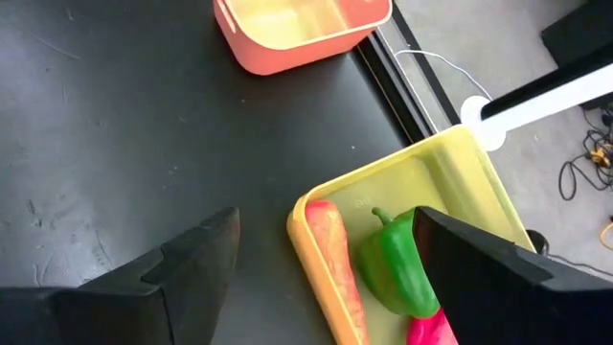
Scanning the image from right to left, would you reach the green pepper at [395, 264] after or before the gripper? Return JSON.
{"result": "before"}

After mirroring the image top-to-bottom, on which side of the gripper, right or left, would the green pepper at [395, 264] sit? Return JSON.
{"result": "right"}

